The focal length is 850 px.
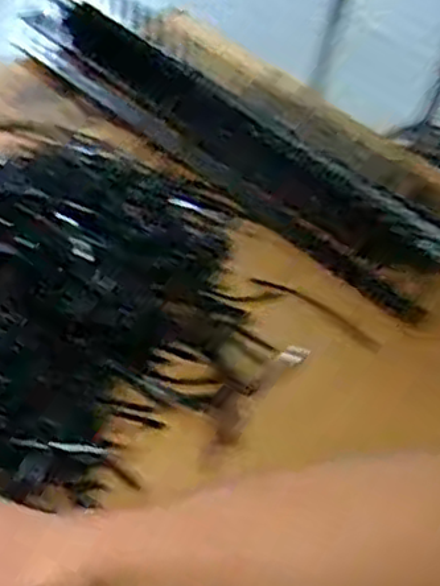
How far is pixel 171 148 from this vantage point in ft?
3.033

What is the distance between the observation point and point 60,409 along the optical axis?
24.83 inches

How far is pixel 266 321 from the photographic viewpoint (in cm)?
76.4

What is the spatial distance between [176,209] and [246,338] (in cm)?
16.7

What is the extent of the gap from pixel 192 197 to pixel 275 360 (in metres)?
0.212

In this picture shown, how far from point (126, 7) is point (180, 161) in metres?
0.318

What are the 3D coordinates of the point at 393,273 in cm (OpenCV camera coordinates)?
(16.9, -1.9, 84.6)

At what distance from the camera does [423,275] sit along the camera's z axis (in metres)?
0.846

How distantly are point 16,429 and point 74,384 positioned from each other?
0.059 meters

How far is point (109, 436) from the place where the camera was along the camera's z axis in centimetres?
63.8

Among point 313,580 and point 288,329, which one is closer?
point 313,580

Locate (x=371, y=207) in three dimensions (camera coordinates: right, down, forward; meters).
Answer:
(0.156, -0.088, 0.884)

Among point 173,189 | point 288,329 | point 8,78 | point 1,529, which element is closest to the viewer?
point 1,529

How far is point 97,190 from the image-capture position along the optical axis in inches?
31.11

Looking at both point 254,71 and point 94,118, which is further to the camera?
point 254,71

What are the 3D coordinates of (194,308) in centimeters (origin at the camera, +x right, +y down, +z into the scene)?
(-2.2, 1.3, 74.4)

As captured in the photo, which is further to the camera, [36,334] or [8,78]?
[8,78]

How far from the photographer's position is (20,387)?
628 millimetres

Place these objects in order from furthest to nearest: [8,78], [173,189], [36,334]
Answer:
1. [8,78]
2. [173,189]
3. [36,334]

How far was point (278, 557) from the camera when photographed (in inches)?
17.41

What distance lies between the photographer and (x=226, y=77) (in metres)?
1.052

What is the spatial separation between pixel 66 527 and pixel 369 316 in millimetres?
443

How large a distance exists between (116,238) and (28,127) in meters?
0.244
